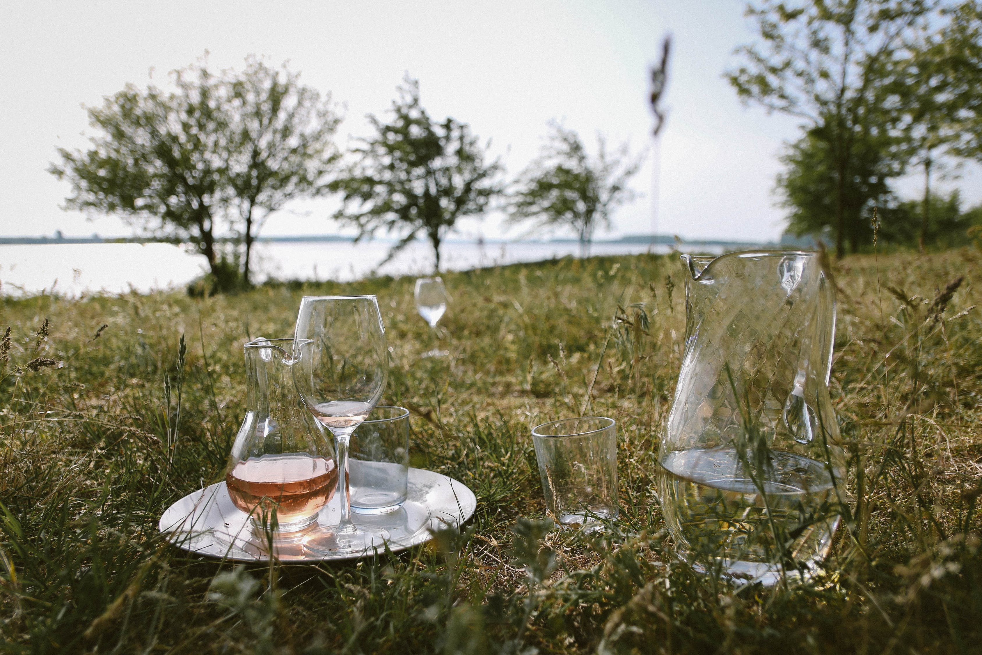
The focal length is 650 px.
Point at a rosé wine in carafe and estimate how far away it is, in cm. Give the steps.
Location: (278, 447)
Edge pixels: (266, 339), (288, 539)
Span in pixels = sqrt((288 - 266)^2 + (539 - 339)^2) = 201 px
Real span: about 17.5 cm
Depth = focal length * real span / span in pixels = 650 * 17.5 / 201 = 56.6 cm
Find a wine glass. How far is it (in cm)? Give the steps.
Location: (341, 392)
Edge pixels: (339, 296), (347, 553)
Span in pixels = sqrt((347 - 339)^2 + (553 - 296)^2) = 257 px
Real span: about 21.9 cm
Depth = focal length * real span / span in pixels = 650 * 21.9 / 257 = 55.4 cm
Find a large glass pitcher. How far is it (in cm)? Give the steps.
Location: (755, 419)
Edge pixels: (749, 578), (758, 254)
Span in pixels = sqrt((758 - 749)^2 + (578 - 254)^2) = 324 px
Real span: about 24.0 cm
Depth = focal length * real span / span in pixels = 650 * 24.0 / 324 = 48.1 cm
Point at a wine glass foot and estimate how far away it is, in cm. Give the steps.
Location: (346, 542)
Edge pixels: (303, 545), (388, 539)
Span in pixels = sqrt((388 - 303)^2 + (545 - 539)^2) = 85 px
Real span: about 7.0 cm
Depth = focal length * real span / span in pixels = 650 * 7.0 / 85 = 53.5 cm
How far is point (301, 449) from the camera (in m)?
0.57
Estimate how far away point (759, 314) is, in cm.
48.9
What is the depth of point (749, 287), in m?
0.49
